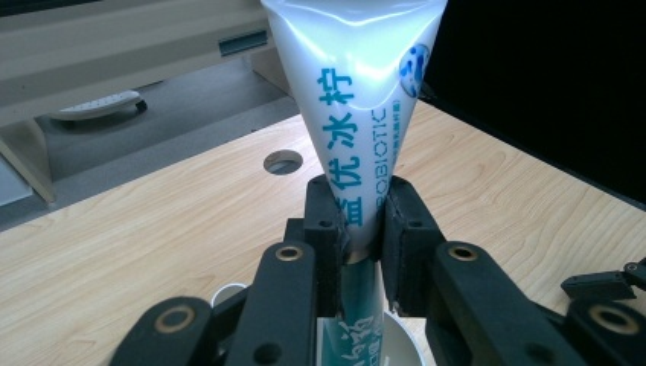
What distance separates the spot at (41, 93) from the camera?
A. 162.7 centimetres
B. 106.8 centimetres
B
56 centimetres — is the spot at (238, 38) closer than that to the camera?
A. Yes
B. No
B
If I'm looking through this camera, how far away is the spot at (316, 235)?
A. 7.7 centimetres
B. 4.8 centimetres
A
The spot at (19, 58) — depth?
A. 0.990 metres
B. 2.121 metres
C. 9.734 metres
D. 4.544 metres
A
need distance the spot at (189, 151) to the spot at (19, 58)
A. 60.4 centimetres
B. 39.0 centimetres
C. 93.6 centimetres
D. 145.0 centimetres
A
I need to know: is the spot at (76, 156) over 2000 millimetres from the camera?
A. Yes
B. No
B
